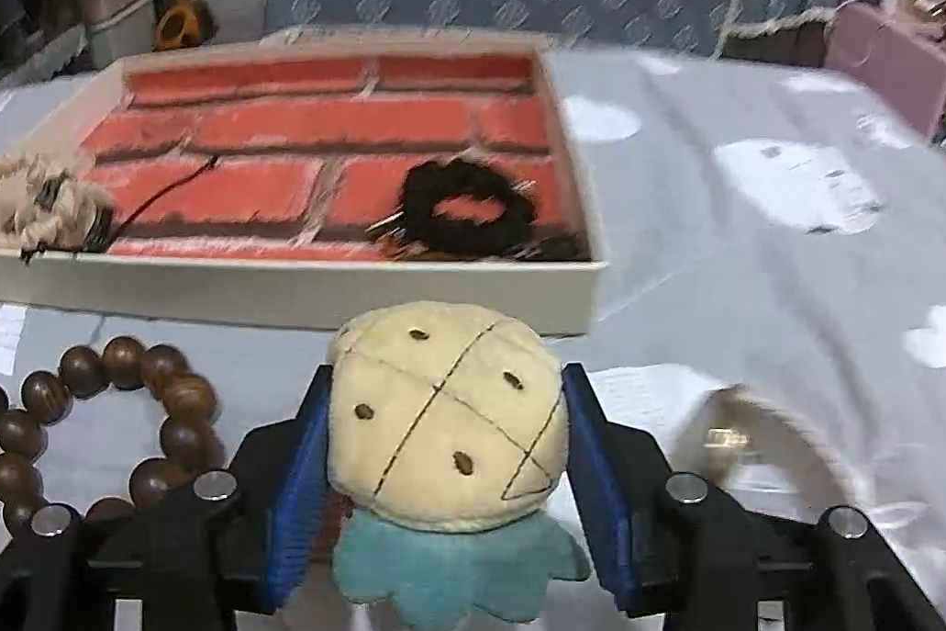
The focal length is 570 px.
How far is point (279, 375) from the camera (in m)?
0.198
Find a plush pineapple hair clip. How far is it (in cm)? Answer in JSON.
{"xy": [446, 433], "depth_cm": 10.5}
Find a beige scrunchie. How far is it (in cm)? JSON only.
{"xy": [13, 221], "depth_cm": 22.9}
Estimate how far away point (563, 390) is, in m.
0.117
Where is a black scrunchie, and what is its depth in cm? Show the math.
Position in the image: (431, 184)
Endpoints: (400, 196), (534, 221)
Apparent size = √((534 − 400)² + (221 − 196)²) = 136 px
True size ≈ 6.1 cm
Depth = focal length × true size ÷ apparent size = 570 × 6.1 ÷ 136 = 25.6 cm
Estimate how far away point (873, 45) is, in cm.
122.2
